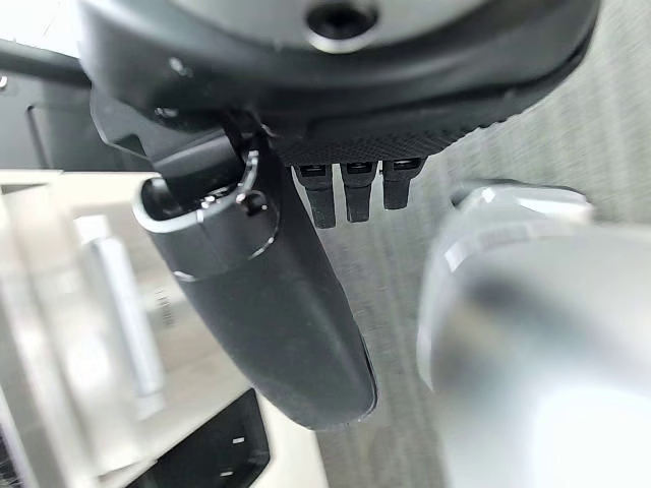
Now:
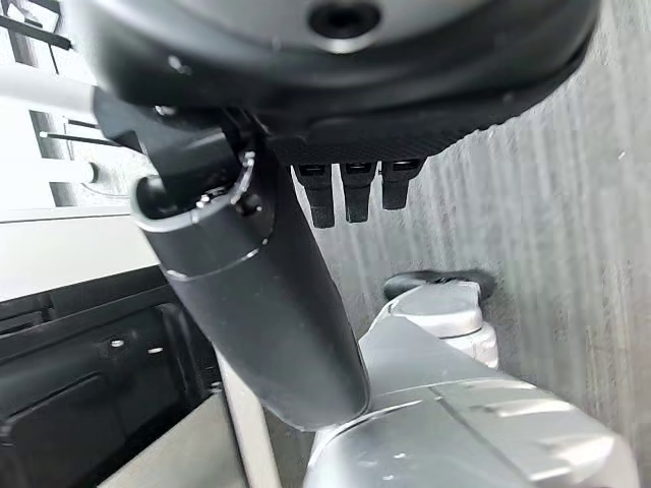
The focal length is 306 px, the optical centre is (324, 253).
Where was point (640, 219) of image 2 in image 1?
[637, 56]
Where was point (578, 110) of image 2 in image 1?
out of view
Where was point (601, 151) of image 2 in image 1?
out of view
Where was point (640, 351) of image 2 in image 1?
[647, 202]
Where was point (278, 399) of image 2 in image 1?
on the gripper
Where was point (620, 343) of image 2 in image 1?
[625, 196]
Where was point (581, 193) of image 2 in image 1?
hidden
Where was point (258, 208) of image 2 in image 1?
on the gripper
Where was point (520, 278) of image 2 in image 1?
[513, 141]
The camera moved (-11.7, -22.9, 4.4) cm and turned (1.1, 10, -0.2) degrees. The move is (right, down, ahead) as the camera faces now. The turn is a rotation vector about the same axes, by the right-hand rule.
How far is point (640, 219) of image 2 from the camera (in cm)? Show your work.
Same point in image 1: (637, 56)
Lens distortion: too large to triangulate
Estimated depth ~ 48.2 cm
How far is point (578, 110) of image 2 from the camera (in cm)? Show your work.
Same point in image 1: out of view, so can't triangulate
Estimated depth ~ 48.9 cm
